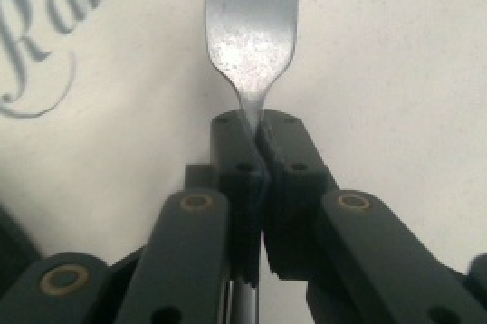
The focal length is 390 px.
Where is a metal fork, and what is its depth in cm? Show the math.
Location: (250, 8)
Edges: (209, 49), (294, 49)
Span in pixels = 294 - 209 = 85 px
True span ≈ 2.4 cm
Depth = focal length · true span / span in pixels = 390 · 2.4 / 85 = 11.0 cm
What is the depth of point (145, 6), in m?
0.12
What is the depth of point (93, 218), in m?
0.13
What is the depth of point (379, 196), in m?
0.15
